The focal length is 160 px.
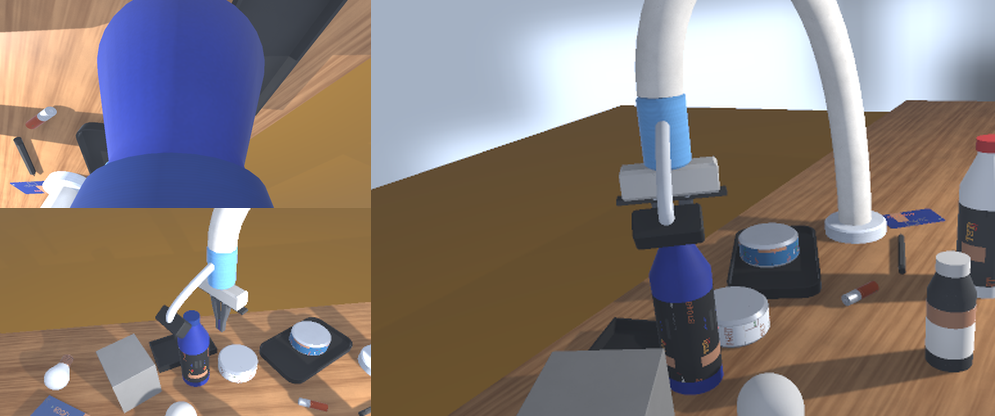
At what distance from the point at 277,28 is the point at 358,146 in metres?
2.238

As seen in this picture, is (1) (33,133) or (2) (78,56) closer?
(2) (78,56)

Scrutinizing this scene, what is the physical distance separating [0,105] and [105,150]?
155 millimetres

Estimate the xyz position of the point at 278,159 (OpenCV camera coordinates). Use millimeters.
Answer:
(1020, 613, 1715)

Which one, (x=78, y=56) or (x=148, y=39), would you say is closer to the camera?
(x=148, y=39)

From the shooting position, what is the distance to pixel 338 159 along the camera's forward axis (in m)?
1.713

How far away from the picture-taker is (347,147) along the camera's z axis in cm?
159.0

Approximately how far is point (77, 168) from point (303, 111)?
156.9cm

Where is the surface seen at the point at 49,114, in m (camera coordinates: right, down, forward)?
(-0.186, 0.014, 0.214)

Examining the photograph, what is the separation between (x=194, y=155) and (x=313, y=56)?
0.225 metres

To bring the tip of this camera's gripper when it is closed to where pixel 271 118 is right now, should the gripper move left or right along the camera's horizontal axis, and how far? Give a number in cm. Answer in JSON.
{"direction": "right", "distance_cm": 12.4}

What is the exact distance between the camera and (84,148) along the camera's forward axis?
0.263m

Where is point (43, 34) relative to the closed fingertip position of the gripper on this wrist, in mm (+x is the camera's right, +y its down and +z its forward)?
(-154, -110, 26)

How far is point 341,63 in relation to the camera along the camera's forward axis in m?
0.183

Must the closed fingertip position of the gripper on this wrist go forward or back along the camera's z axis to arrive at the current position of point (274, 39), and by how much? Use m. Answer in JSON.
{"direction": "forward", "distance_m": 0.026}

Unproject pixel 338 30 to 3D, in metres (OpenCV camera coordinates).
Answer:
(0.159, -0.076, 0.163)

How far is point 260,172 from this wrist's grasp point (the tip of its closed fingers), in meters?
2.100

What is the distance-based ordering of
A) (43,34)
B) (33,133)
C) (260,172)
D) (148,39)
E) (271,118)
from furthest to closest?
(260,172), (33,133), (271,118), (43,34), (148,39)

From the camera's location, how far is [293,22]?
15.5 cm

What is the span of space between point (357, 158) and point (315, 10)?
2.432m

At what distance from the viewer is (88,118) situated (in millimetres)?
236

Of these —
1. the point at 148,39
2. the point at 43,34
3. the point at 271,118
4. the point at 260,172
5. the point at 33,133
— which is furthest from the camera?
the point at 260,172

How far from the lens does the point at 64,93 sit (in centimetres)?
20.9

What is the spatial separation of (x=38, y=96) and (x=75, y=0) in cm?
14.5

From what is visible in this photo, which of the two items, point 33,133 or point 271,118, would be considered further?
point 33,133

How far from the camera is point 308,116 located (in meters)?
1.343

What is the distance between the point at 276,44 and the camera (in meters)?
0.168
